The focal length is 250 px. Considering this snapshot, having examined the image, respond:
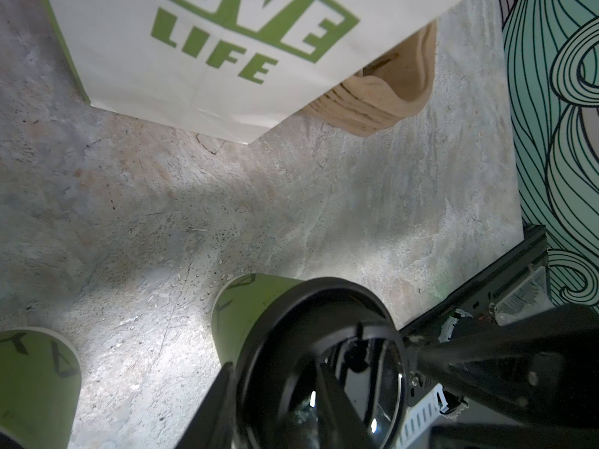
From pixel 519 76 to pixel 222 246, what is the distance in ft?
1.881

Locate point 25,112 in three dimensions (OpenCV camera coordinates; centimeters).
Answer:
(-16.1, -6.2, 13.2)

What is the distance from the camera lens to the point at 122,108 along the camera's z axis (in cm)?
14.7

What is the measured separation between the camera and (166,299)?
0.173 metres

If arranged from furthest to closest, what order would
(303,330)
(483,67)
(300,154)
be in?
(483,67) → (300,154) → (303,330)

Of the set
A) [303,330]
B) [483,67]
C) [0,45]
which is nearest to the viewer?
[303,330]

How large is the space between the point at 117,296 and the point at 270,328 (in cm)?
12.6

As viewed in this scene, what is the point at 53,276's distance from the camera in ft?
0.453

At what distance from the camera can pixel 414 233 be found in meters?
0.319

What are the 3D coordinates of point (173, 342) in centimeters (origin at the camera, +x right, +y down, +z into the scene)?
(-9.3, 8.2, 17.5)

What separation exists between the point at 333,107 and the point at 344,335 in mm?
135

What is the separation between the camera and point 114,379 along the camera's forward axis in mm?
155

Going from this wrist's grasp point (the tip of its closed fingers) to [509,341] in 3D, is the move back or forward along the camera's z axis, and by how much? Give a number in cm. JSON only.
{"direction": "forward", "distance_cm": 4.3}

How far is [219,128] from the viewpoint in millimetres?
167

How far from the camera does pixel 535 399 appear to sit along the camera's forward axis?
0.147 meters

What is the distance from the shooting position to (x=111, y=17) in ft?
0.263

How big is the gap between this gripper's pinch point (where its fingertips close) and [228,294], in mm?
95

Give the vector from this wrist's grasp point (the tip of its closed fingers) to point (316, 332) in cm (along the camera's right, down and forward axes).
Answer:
(1.8, -1.5, 0.4)

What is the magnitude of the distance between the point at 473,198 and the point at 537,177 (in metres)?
0.214

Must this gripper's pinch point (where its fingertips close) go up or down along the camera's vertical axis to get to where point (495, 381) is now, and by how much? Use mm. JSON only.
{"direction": "down", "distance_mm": 29}

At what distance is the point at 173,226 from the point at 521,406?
0.229 metres

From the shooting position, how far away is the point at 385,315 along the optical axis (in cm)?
12.9

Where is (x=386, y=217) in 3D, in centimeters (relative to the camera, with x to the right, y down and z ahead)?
(9.5, -0.7, 29.3)

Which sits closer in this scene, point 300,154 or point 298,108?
point 298,108

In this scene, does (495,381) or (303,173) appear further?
(303,173)

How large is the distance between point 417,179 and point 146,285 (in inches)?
12.01
